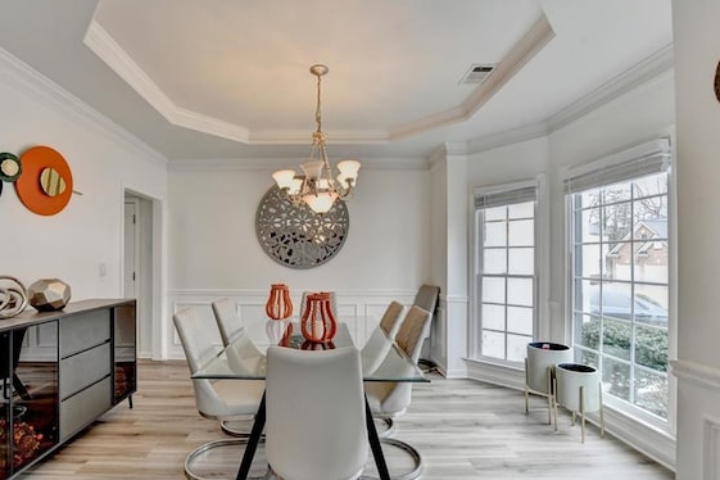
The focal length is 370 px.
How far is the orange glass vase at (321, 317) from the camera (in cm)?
240.4
